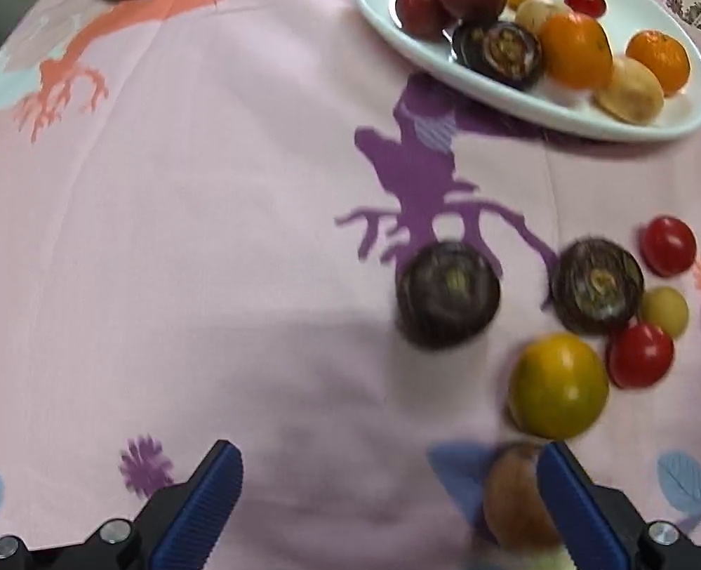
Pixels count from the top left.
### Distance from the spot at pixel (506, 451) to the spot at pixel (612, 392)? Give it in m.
0.06

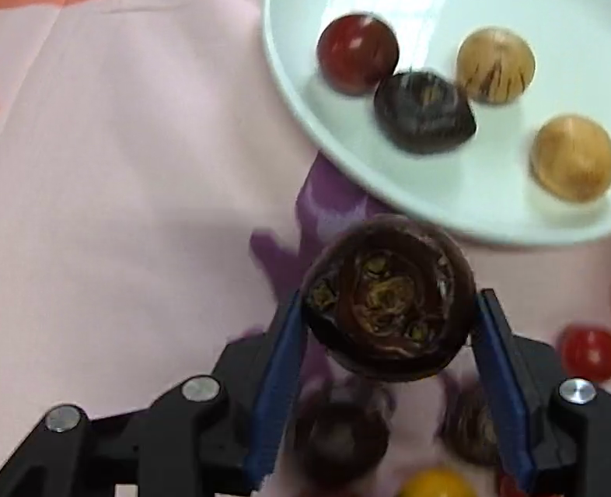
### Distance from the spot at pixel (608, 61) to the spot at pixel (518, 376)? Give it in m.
0.27

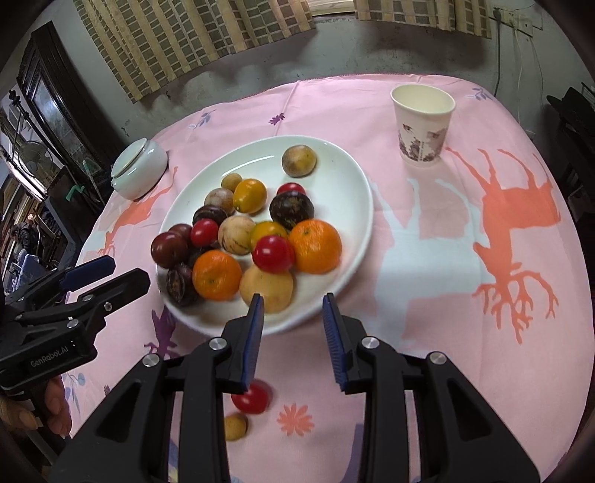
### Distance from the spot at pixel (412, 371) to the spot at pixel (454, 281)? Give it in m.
0.14

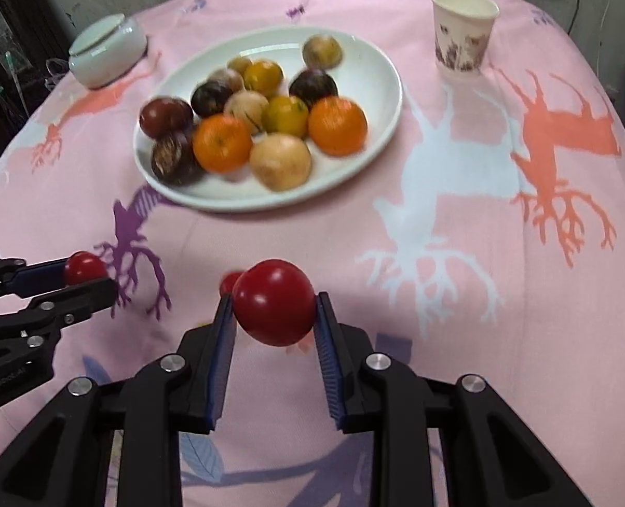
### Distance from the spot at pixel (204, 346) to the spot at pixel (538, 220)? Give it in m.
0.24

